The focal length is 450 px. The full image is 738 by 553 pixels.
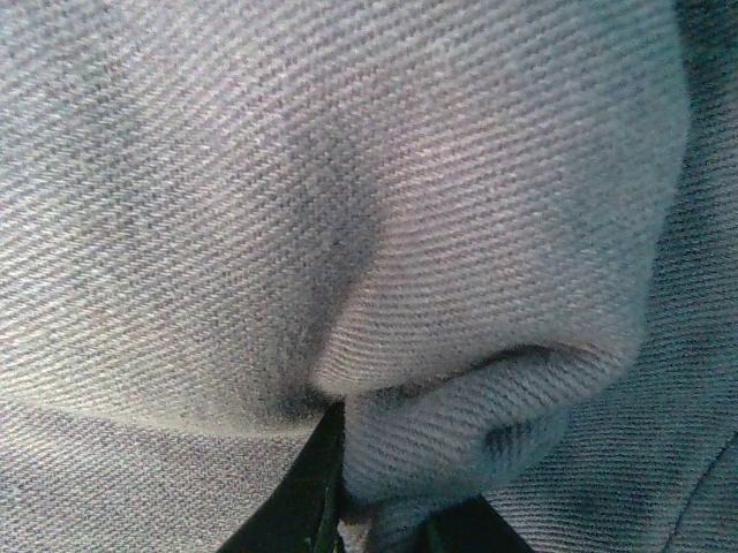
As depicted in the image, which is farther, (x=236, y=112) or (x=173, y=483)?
(x=173, y=483)

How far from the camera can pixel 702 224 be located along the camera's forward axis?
82mm

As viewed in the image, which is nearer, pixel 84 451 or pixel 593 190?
pixel 593 190

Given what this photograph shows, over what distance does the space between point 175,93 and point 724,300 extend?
0.336 feet

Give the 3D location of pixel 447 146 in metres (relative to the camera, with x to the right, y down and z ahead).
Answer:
(0.011, -0.017, 0.062)

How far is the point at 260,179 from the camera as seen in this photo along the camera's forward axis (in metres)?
0.064

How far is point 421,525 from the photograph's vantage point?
0.200 feet

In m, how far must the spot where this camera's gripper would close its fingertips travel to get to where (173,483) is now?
0.048

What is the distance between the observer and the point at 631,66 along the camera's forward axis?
0.059 m

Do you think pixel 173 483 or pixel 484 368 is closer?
pixel 484 368

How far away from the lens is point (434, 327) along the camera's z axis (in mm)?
68

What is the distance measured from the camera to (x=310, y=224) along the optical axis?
0.225 feet

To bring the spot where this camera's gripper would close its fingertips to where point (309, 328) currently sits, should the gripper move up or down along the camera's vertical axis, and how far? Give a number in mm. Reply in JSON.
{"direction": "up", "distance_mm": 23}

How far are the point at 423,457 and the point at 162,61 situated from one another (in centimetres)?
6.5

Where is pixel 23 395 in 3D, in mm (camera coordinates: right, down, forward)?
(-61, 22, 79)

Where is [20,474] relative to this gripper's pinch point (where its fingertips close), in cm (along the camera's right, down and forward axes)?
(-7.8, 1.1, 0.2)

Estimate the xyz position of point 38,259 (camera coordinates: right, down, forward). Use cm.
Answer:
(-5.0, -0.2, 6.7)

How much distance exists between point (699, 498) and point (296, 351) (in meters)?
0.088

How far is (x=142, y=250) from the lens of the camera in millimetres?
69

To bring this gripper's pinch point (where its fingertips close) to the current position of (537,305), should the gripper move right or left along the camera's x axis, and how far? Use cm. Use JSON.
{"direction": "right", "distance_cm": 2.2}

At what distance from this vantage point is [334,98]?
0.062 metres

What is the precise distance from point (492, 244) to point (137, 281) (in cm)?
5.4

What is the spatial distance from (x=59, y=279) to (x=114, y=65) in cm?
3.3

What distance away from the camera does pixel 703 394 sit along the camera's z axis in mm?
92

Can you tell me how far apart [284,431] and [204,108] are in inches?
2.62
